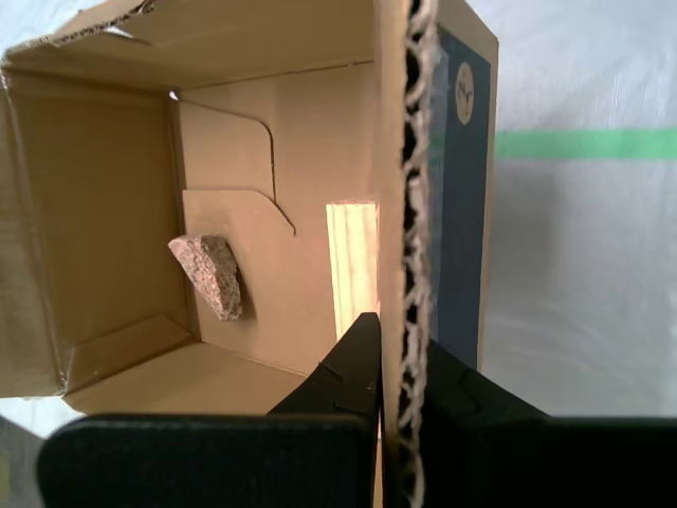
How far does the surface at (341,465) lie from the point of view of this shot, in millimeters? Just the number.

36

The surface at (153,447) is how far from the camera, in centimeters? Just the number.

3.5

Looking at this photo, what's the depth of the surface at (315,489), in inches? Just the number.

1.4

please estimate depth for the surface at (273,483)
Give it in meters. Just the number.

0.037

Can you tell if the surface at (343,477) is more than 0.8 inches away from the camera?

yep

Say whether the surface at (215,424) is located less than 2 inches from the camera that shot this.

yep

